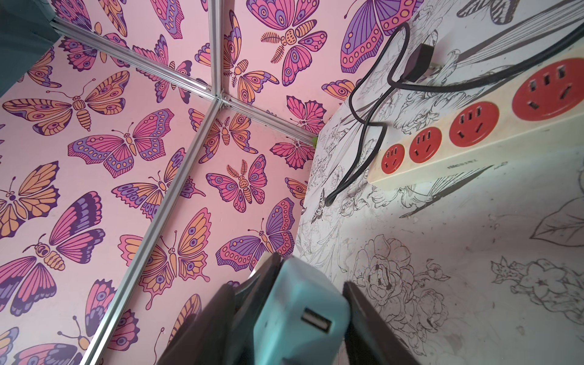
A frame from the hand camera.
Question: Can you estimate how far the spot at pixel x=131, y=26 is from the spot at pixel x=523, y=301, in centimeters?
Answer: It's about 94.6 centimeters.

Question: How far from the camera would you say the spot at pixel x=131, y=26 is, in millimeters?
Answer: The camera is 625 millimeters from the spot at pixel x=131, y=26.

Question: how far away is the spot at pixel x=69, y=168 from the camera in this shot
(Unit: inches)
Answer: Estimated at 22.7 inches.

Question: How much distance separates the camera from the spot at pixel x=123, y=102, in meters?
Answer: It's roughly 0.674 meters from the lens.

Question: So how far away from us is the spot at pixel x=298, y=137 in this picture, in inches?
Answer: Approximately 32.1 inches.

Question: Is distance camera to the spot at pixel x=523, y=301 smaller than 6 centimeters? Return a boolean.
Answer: false

